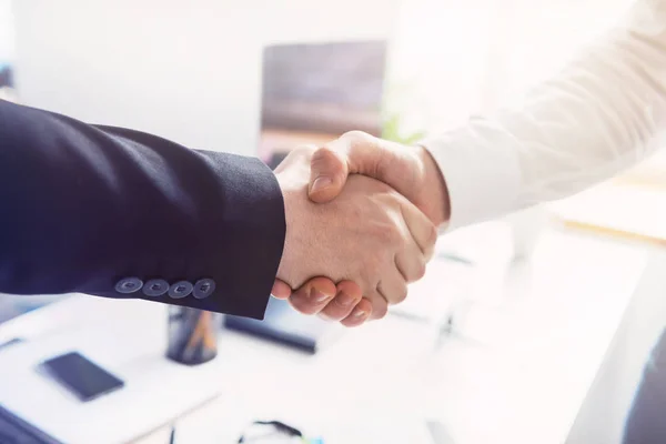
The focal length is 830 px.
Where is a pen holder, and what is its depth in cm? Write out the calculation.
Position in the image: (192, 335)
Endpoints: (191, 364), (193, 309)
Size in the image = sqrt((193 - 191)**2 + (364 - 309)**2) = 55 px
True size ~ 8.7 cm
Depth = focal length * true size / size in the image = 830 * 8.7 / 55 = 131.3 cm
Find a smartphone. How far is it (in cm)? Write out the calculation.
Position in the image: (80, 375)
Endpoints: (42, 362), (121, 387)
Size in the image = sqrt((121 - 42)**2 + (387 - 362)**2) = 83 px
True size ~ 12.2 cm
Depth = focal length * true size / size in the image = 830 * 12.2 / 83 = 122.0 cm
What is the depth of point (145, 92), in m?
1.797
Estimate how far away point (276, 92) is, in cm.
184.2
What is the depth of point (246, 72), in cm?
192.2
